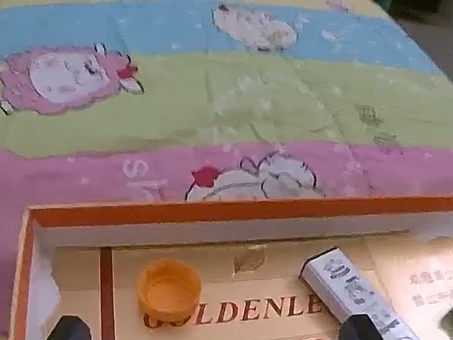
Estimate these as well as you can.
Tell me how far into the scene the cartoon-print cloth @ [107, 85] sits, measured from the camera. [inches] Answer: 13.0 in
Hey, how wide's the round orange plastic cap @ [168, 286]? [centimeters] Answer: 3.1 cm
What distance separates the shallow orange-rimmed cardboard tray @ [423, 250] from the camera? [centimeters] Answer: 25.4 cm
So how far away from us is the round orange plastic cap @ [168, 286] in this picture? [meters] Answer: 0.213 m
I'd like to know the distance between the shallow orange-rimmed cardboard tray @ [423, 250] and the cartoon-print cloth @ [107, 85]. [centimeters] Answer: 25.5 cm
